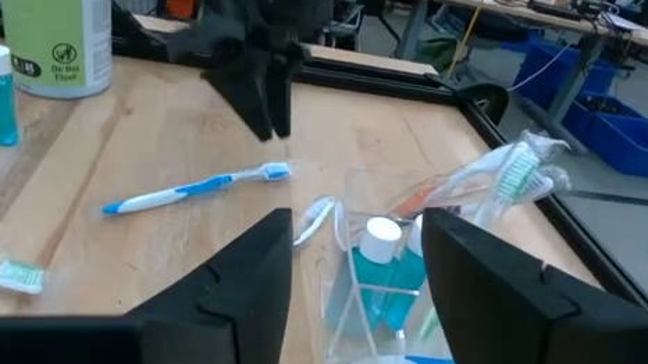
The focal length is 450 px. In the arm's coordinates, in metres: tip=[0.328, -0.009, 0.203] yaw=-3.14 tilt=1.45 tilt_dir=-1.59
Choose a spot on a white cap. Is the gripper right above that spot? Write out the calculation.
White cap: pixel (381, 236)
Going straight down, the gripper lands: below the picture
Gap right in the picture ≈ 0.050 m
Gap up in the picture ≈ 0.126 m
Picture right, in the arm's axes = (cos(yaw), sin(yaw)) = (cos(-3.14), sin(-3.14)) = (-1.000, -0.002)
Picture up, in the arm's axes = (-sin(yaw), cos(yaw)) = (0.002, -1.000)
Move = gap right × picture right + gap up × picture up = 0.050 × (-1.000, -0.002) + 0.126 × (0.002, -1.000) = (-0.050, -0.126) m
Goal = tip + move = (0.328, -0.009) + (-0.050, -0.126) = (0.278, -0.135) m
Length of the move = √((-0.050)² + (-0.126)²) = 0.136 m
Lined up (within 0.02 m)? 0.136 ≥ 0.02, so no
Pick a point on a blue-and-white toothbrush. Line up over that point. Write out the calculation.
Blue-and-white toothbrush: pixel (276, 171)
Going straight down, the gripper lands: below the picture
Gap right in the picture ≈ -0.017 m
Gap up in the picture ≈ 0.307 m
Picture right, in the arm's axes = (cos(yaw), sin(yaw)) = (cos(-3.14), sin(-3.14)) = (-1.000, -0.002)
Picture up, in the arm's axes = (-sin(yaw), cos(yaw)) = (0.002, -1.000)
Move = gap right × picture right + gap up × picture up = -0.017 × (-1.000, -0.002) + 0.307 × (0.002, -1.000) = (0.018, -0.307) m
Goal = tip + move = (0.328, -0.009) + (0.018, -0.307) = (0.346, -0.316) m
Length of the move = √(0.018² + (-0.307)²) = 0.308 m
Lined up already (within 0.02 m)? 0.308 ≥ 0.02, so no
